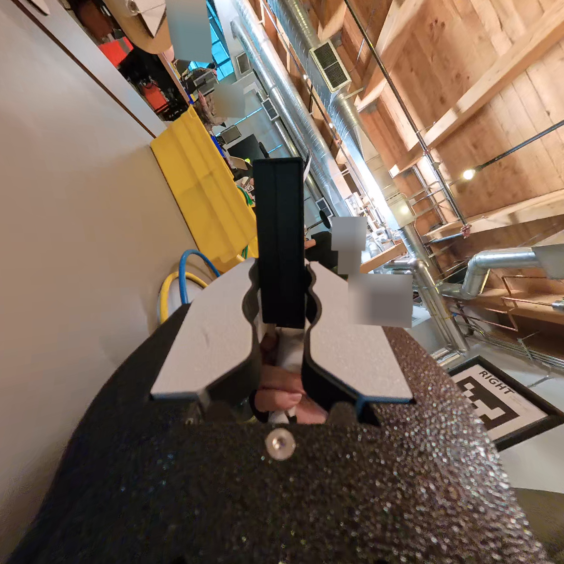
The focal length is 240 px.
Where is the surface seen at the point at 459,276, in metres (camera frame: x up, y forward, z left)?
(0.085, 3.689, -2.773)

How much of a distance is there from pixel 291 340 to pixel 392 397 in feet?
0.560

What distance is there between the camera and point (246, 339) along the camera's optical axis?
0.078 meters

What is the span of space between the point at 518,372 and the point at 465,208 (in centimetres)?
224.6

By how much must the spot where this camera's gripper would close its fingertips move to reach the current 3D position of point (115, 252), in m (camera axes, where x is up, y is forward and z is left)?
(0.013, 0.043, 0.131)

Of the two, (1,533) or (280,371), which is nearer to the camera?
(1,533)

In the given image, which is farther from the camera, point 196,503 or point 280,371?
point 280,371

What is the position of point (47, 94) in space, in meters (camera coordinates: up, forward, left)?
(0.170, 0.214, 0.212)

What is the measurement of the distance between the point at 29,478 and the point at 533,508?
428mm

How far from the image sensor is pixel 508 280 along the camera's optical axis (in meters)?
3.325

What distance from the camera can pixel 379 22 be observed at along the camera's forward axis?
3.110 meters

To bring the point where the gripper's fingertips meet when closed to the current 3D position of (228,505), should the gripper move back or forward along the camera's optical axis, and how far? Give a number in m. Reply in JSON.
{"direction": "back", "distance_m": 0.102}

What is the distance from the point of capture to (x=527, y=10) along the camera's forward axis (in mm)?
1864

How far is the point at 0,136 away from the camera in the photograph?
14.4 centimetres

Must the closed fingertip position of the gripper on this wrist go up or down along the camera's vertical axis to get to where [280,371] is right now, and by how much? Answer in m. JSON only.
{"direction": "down", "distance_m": 0.088}

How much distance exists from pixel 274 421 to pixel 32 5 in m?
0.542

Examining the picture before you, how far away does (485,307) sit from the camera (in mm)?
3334

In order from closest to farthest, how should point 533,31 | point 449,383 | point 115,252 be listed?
point 449,383 < point 115,252 < point 533,31

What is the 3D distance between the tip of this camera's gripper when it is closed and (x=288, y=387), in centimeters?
11.2

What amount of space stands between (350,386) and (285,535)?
34 millimetres

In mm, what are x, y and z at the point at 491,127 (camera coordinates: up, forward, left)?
(1668, 2547, -2253)

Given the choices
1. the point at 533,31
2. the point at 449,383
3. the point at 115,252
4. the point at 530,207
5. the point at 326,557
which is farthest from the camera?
the point at 530,207

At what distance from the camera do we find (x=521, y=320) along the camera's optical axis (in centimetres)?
318.5

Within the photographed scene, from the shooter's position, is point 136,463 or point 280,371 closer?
point 136,463

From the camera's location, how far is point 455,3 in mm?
2261

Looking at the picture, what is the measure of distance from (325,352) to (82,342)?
0.129m

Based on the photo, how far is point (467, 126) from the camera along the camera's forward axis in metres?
2.766
